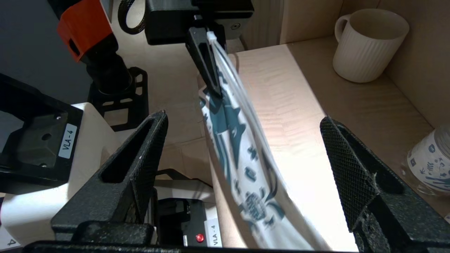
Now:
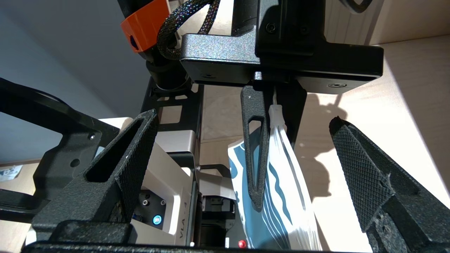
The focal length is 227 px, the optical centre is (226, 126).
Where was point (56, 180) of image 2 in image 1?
[29, 153]
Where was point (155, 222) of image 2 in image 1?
hidden
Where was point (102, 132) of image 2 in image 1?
[68, 112]
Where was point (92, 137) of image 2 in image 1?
[58, 117]
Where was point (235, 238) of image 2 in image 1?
[193, 233]
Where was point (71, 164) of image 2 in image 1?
[42, 138]
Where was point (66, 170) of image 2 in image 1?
[39, 143]
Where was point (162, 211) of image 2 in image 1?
hidden
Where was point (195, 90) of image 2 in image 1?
[140, 93]
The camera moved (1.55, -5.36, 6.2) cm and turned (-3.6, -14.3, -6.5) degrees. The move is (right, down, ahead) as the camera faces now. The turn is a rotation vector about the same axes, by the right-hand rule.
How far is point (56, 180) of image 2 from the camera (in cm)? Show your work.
Match in image 1: (29, 153)
Lens distortion: small
Corrected for the turn = (29, 153) rotated by (3.6, 14.3, 6.5) degrees = (112, 120)
Shift in y = 120 - 180 = -60 px
Pixels from centre = 120 - 126 = -6 px
Depth = (focal length * move down - pixels from centre * move ahead) / shift = (227 * (-5.36) - (-6) * 6.2) / (-60) = (-1216.72 - (-37.2)) / (-60) = -1179.52 / (-60) = 19.7 cm
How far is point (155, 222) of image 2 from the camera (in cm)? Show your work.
Match in image 1: hidden, so can't triangulate
Depth: about 42.2 cm
